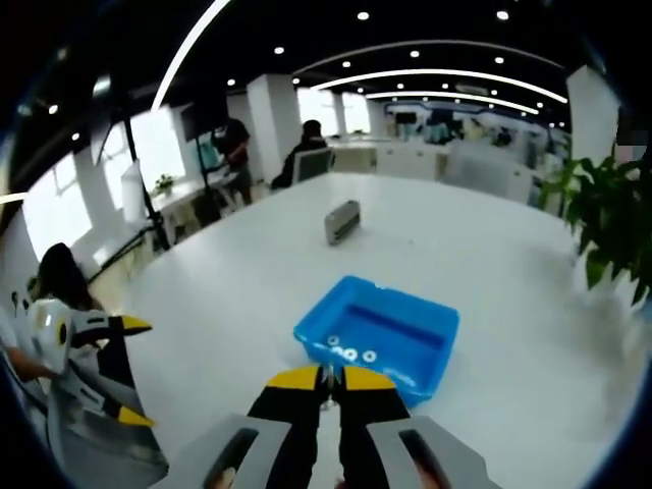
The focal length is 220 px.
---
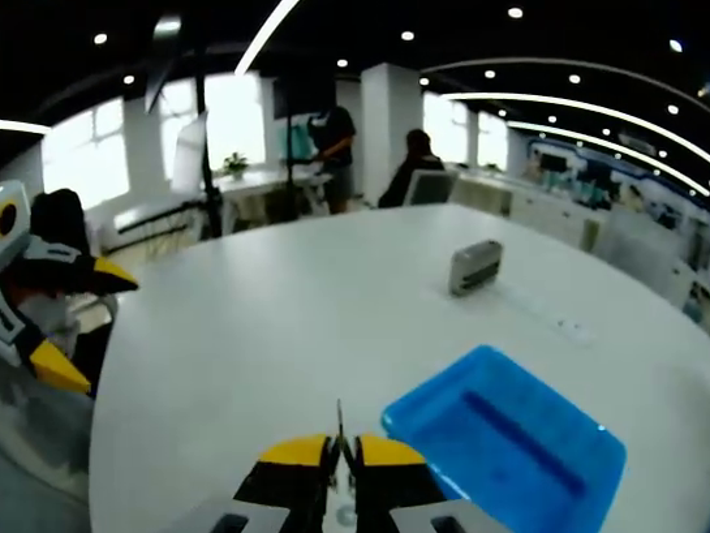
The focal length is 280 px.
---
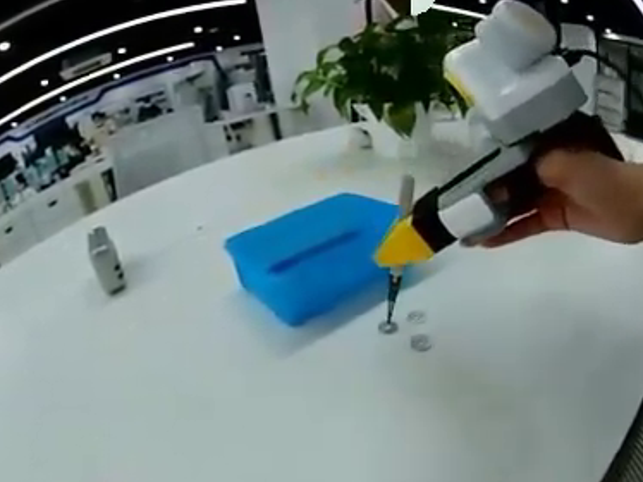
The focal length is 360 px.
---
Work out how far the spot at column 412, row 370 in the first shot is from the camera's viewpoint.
I'd estimate 22.3 centimetres.
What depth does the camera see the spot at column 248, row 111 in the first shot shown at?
337.7 centimetres from the camera.
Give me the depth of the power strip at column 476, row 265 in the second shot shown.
Approximately 38.4 centimetres.
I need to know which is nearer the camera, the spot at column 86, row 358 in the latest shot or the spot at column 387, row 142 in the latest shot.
The spot at column 86, row 358 in the latest shot.
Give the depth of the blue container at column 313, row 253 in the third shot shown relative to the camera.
41.5 centimetres.
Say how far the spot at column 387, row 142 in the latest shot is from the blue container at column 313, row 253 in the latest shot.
About 46.4 centimetres apart.
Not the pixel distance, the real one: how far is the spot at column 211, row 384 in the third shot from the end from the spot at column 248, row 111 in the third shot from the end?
470.1 centimetres
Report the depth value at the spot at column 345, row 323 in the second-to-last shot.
33.3 centimetres or so.
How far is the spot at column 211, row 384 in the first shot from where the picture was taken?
It's 22.8 centimetres away.
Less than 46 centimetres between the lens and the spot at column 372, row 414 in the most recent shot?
yes
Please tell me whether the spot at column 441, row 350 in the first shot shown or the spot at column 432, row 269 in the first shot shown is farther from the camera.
The spot at column 432, row 269 in the first shot shown is further away.
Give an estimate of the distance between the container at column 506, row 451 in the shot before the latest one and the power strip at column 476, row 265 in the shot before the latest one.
It's about 27.3 centimetres.
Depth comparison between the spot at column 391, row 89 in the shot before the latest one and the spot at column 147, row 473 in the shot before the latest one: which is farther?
My answer is the spot at column 391, row 89 in the shot before the latest one.
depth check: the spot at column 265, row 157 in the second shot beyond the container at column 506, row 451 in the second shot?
yes
